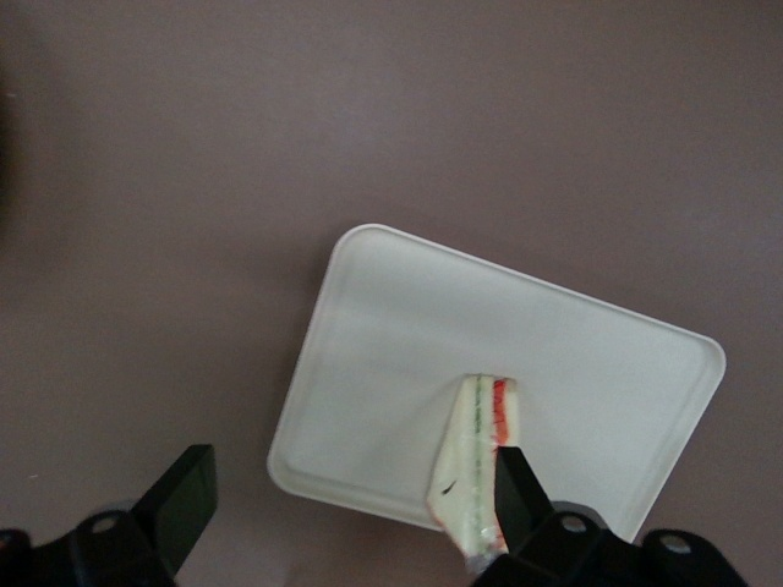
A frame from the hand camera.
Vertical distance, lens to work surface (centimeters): 40
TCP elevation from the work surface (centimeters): 25
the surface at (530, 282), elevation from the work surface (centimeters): 0
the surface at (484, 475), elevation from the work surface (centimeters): 4
